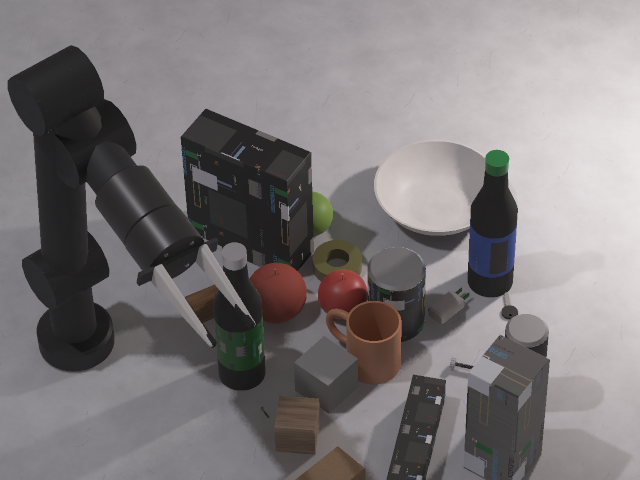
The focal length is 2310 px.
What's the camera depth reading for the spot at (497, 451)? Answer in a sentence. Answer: Along the camera's viewing axis, the spot at (497, 451) is 9.1 feet out.
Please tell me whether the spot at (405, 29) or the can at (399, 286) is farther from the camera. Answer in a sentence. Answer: Seen from the camera, of the spot at (405, 29) and the can at (399, 286) the further one is the spot at (405, 29).
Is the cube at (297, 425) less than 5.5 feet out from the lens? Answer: no
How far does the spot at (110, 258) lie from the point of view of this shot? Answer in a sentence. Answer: The camera sees the spot at (110, 258) at a depth of 10.1 feet.
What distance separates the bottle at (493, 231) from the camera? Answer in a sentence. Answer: The camera is separated from the bottle at (493, 231) by 9.6 feet.
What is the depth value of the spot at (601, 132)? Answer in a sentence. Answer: The spot at (601, 132) appears at a camera distance of 10.6 feet.
